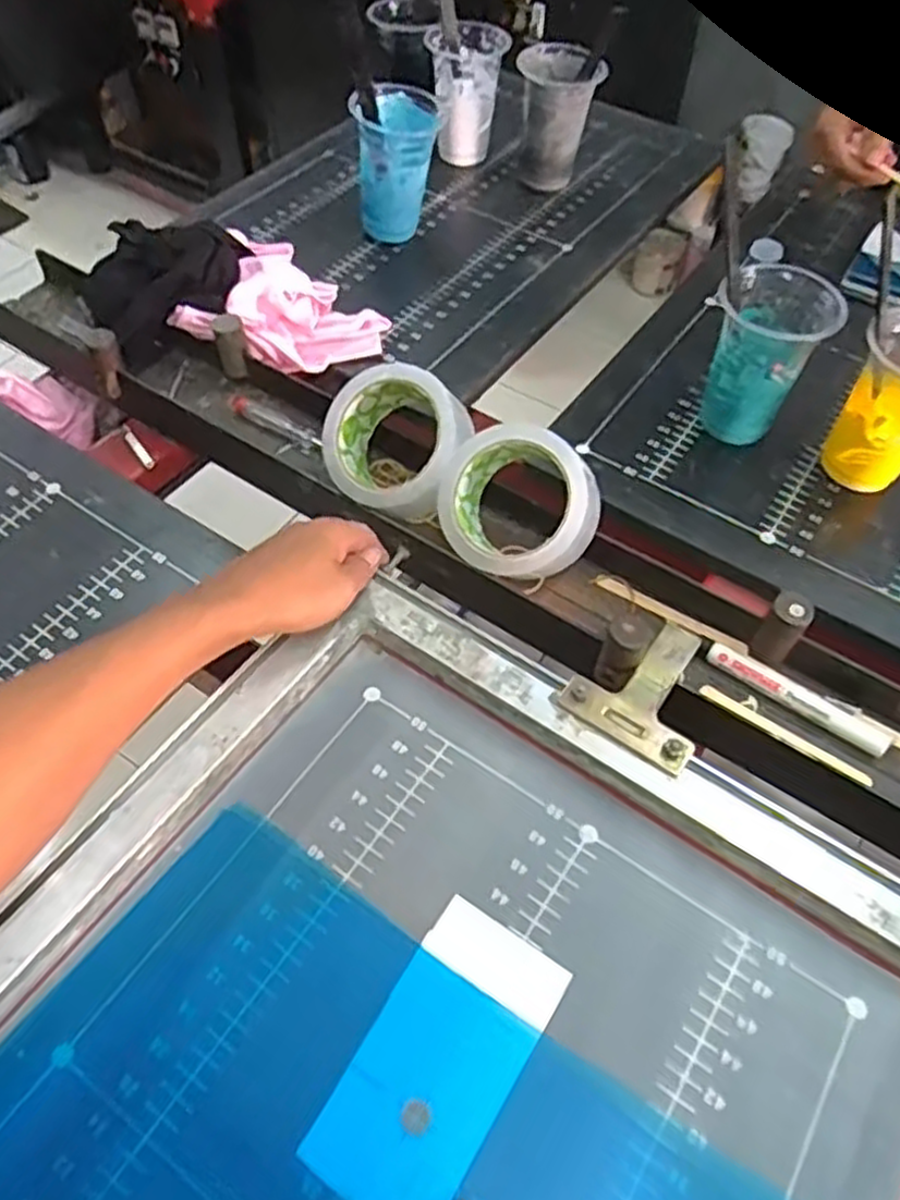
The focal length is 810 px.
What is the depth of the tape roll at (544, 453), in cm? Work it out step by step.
Edges: (436, 502), (601, 502)
Real size ≈ 11.2 cm
Size in the image = 601 - 436 = 165 px
Depth = focal length × real size / size in the image = 810 × 11.2 / 165 = 55.0 cm
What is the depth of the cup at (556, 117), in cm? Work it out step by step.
Edges: (556, 42), (561, 190)
Real size ≈ 15.8 cm
Size in the image = √((561 - 556)² + (190 - 42)²) = 148 px
Depth = focal length × real size / size in the image = 810 × 15.8 / 148 = 86.5 cm
